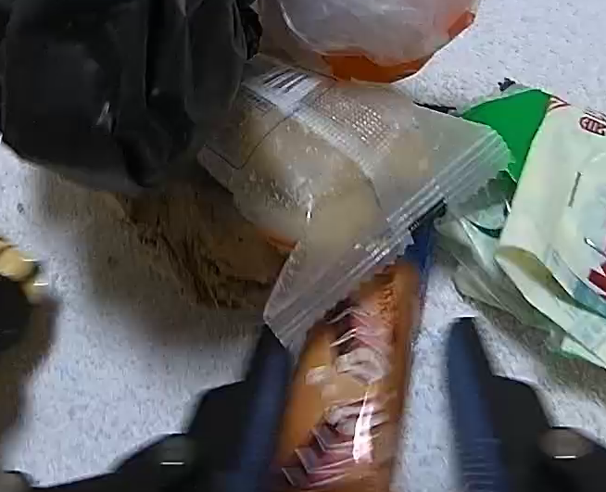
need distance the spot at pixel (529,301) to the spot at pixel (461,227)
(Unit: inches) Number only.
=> 0.9
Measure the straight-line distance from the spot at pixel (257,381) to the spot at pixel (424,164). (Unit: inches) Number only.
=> 2.1
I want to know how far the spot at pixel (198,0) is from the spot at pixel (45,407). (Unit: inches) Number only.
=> 4.2
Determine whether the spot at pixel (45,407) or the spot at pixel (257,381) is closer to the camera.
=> spot at pixel (257,381)
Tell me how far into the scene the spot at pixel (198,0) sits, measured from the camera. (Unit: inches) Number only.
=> 2.9
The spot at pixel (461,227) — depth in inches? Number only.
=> 4.7
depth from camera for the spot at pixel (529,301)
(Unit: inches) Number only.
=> 4.3
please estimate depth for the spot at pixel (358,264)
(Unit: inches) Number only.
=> 4.3
